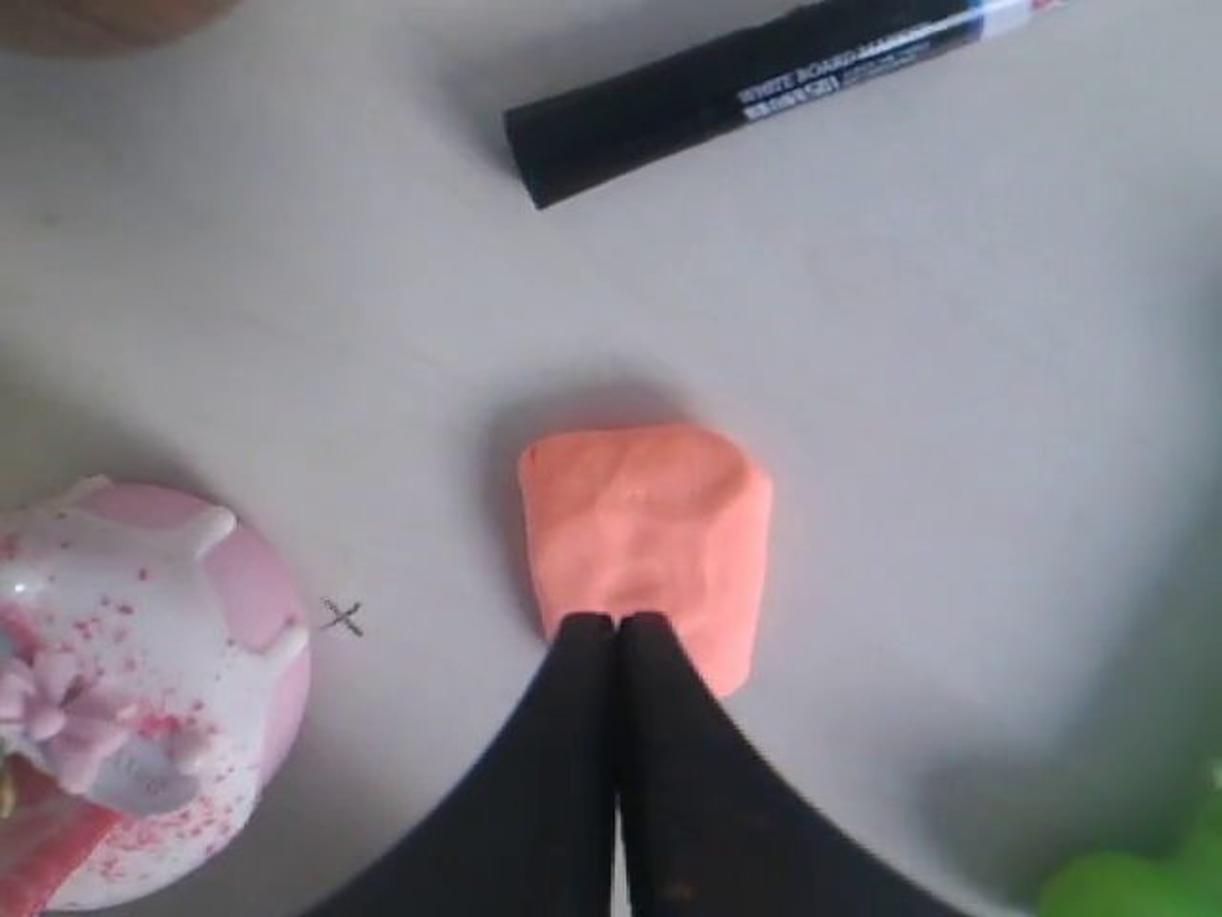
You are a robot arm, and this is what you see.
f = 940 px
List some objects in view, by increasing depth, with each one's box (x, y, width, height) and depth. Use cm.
pink white toy cake: [0, 478, 309, 439]; 14.5 cm
black whiteboard marker: [504, 0, 565, 208]; 15.3 cm
pink clay block: [519, 424, 254, 273]; 16.2 cm

